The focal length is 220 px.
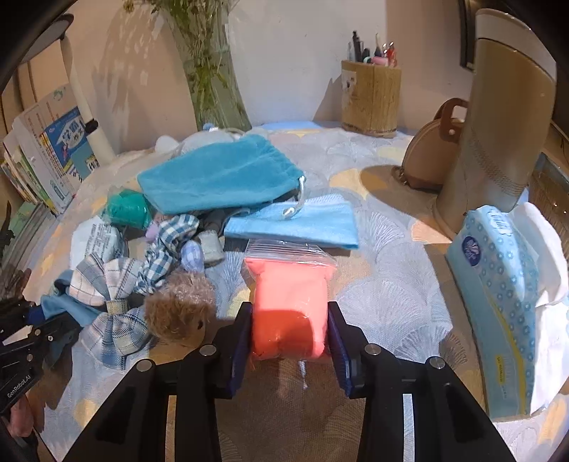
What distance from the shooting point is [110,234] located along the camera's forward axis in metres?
0.15

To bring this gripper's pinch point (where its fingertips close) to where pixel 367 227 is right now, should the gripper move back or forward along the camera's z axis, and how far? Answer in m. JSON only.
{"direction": "forward", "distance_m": 0.033}

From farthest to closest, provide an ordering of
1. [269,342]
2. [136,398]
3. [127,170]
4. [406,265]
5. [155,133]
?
[155,133], [127,170], [406,265], [269,342], [136,398]

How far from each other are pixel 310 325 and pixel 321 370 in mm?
32

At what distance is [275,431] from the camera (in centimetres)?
8.6

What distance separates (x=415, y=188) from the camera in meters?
0.19

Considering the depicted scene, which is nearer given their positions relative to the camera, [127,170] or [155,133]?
[127,170]

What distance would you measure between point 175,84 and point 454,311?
0.52 meters

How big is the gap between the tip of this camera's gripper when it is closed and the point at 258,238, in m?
0.05

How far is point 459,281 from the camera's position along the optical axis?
117 millimetres

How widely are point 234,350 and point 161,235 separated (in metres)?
0.07

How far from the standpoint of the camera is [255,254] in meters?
0.14

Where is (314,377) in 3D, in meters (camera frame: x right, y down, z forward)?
(0.015, 0.068, 0.104)

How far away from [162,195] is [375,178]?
0.20m

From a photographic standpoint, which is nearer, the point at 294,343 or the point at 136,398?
the point at 136,398

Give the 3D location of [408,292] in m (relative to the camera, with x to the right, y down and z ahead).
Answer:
(0.079, 0.026, 0.125)

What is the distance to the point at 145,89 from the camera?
0.29 metres

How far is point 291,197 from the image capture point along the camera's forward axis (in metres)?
0.18

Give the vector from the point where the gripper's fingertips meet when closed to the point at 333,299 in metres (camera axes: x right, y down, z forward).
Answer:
(0.028, -0.007, 0.002)

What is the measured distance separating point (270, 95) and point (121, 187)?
29.3 centimetres

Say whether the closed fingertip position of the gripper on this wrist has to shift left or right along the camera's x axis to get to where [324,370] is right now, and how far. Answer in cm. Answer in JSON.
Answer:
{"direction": "right", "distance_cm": 1.9}

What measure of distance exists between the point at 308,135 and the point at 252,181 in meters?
0.16

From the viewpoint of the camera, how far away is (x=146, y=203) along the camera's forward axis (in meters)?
0.17

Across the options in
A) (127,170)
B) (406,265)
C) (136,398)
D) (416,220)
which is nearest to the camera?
(136,398)

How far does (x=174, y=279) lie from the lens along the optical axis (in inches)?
3.85

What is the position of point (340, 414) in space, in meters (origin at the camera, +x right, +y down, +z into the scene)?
(0.028, 0.085, 0.089)
